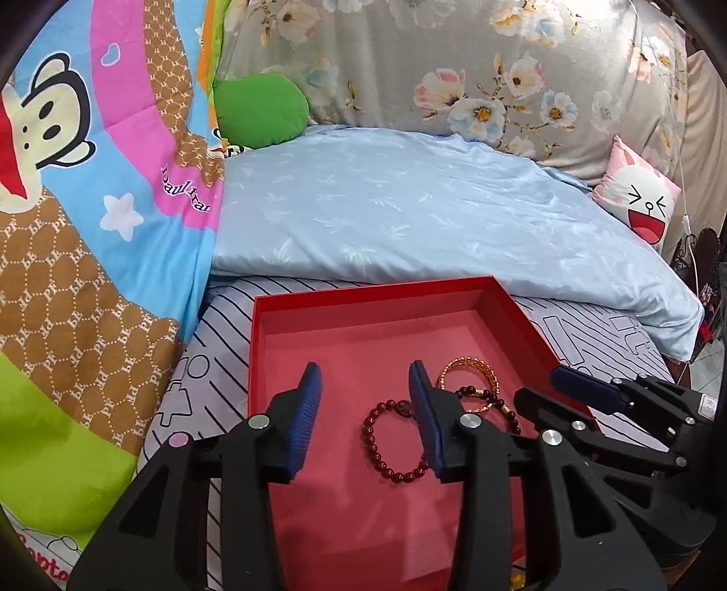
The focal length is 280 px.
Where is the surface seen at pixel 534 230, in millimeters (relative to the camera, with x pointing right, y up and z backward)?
(302, 114, -419)

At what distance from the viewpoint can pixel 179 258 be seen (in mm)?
279

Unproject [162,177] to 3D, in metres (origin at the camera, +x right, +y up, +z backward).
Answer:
(-0.293, 0.171, -0.304)

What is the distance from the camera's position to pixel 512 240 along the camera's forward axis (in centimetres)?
37.4

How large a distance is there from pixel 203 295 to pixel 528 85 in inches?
44.96

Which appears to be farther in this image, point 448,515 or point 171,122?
point 171,122

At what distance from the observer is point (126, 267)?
22.2 centimetres

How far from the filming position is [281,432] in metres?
0.07

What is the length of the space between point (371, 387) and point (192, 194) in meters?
0.36

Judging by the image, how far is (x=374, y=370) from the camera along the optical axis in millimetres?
237

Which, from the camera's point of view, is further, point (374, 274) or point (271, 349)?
point (374, 274)

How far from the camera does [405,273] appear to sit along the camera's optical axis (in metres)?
0.30

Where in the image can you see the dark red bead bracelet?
[390,448]

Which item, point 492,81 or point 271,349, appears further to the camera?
point 492,81

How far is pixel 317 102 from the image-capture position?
0.81 metres

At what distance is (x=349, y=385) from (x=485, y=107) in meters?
1.03

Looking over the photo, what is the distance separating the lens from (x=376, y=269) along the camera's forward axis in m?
0.30

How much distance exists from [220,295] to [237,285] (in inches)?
0.97
